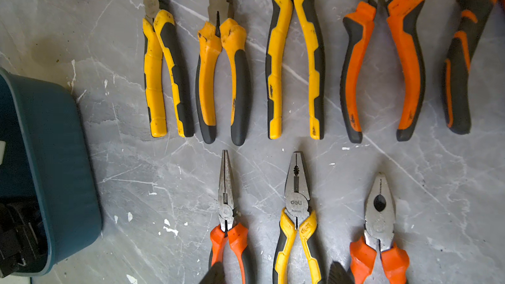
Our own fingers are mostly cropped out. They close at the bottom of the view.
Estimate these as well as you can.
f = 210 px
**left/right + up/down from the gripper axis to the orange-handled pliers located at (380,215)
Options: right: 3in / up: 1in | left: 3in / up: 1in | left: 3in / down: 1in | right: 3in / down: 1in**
right: 3in / down: 1in

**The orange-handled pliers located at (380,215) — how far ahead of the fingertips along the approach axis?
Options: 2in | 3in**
3in

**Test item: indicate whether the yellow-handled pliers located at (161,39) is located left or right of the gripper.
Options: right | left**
left

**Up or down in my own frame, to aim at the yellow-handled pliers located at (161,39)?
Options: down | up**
up

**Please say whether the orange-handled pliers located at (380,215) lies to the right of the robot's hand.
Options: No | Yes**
Yes

